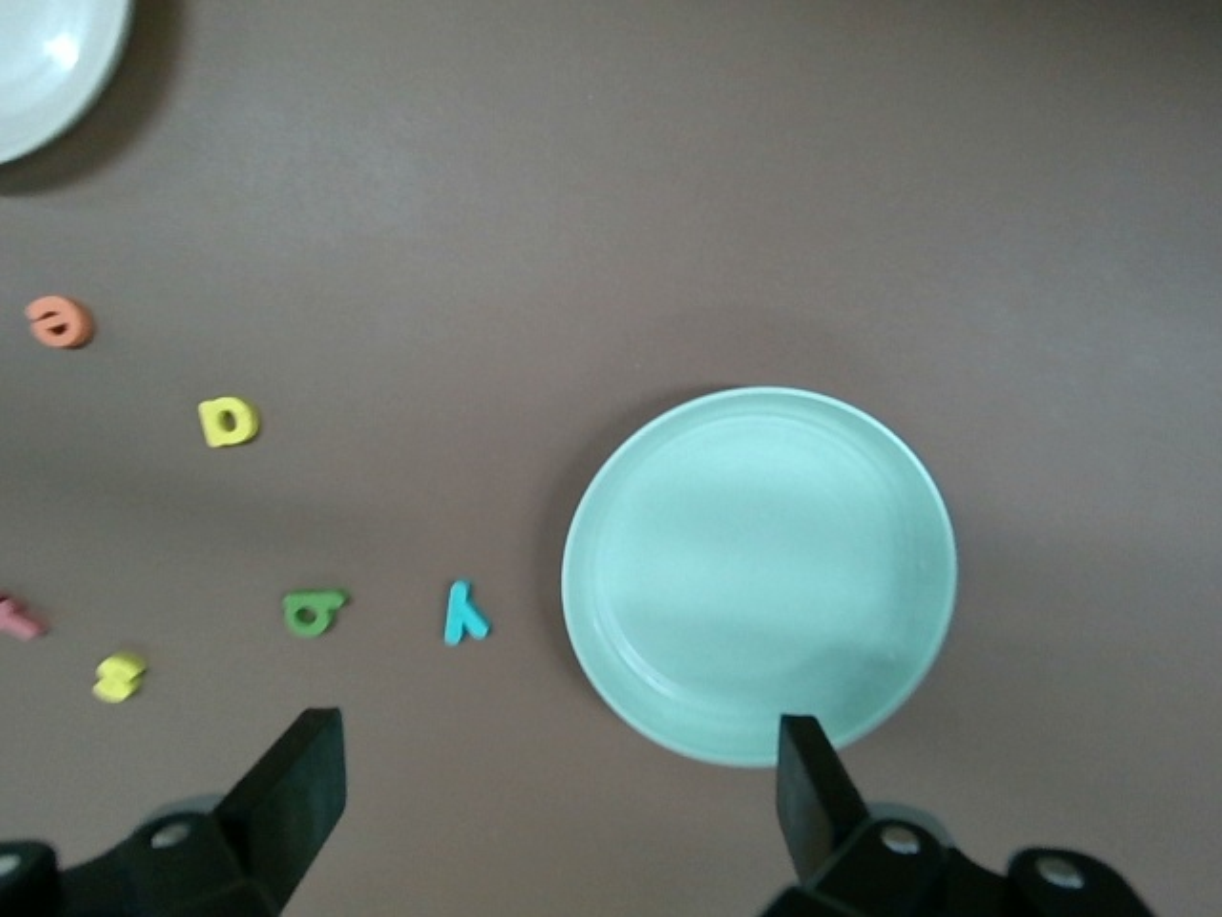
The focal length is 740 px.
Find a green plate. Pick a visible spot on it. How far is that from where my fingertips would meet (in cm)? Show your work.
Where the fingertips would meet: at (567, 730), depth ≈ 16.4 cm
Green plate: at (757, 574), depth ≈ 39.2 cm
Forward = object depth − fingertip depth = 39.2 − 16.4 = 22.8 cm
Right of the fingertips ≈ 8.6 cm
Down from the fingertips ≈ 0.0 cm
Total distance = √(forward² + right² + down²) = √(22.8² + 8.6² + 0.0²) = 24.4 cm
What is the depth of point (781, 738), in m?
0.14
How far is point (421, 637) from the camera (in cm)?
40.7
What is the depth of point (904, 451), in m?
0.36
